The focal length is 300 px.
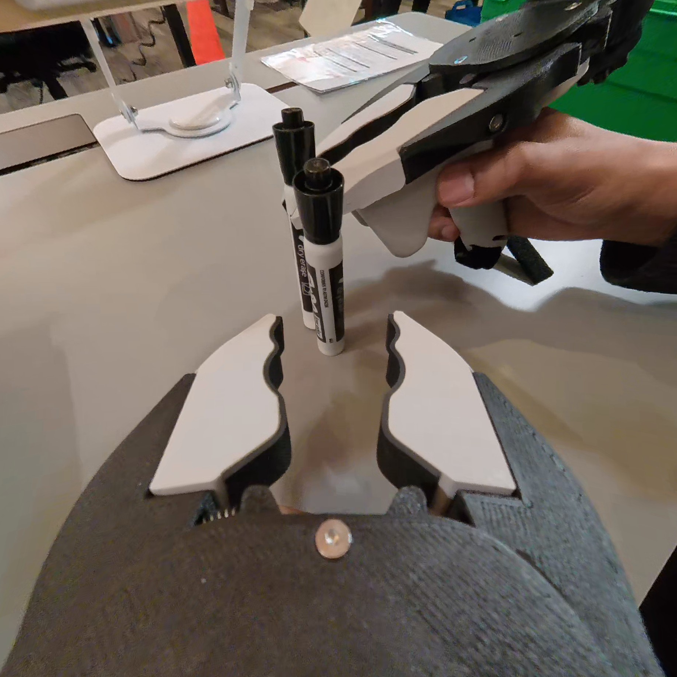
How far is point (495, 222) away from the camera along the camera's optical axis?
0.19 m

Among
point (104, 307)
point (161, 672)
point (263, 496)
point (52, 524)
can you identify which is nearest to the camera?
point (161, 672)

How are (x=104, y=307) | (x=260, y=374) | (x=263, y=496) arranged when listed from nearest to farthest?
1. (x=263, y=496)
2. (x=260, y=374)
3. (x=104, y=307)

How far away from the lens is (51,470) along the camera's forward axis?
0.16m

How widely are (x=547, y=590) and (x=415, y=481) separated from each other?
28 millimetres

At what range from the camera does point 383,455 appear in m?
0.08

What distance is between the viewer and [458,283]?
0.23 metres

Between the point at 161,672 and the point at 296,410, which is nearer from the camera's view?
the point at 161,672

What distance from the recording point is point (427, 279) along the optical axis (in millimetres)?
233

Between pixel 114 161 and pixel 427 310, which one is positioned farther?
pixel 114 161

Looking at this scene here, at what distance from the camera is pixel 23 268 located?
0.25 meters

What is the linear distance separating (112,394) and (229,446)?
166 millimetres

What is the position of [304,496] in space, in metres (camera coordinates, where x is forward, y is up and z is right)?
(0.155, -0.082, -0.018)

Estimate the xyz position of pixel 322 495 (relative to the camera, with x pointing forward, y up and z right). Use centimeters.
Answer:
(15.6, -8.2, -0.8)

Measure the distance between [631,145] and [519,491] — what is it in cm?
18.7

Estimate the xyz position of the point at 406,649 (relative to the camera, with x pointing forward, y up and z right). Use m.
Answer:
(0.039, -0.041, 0.009)

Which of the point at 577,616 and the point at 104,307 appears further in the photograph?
the point at 104,307

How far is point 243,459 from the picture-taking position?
0.219ft

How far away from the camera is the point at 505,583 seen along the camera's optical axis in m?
0.04

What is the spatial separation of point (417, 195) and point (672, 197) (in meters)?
0.13

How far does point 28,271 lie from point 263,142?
0.27 metres

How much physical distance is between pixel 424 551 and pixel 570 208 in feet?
0.61

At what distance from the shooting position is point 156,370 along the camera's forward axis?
7.69 inches
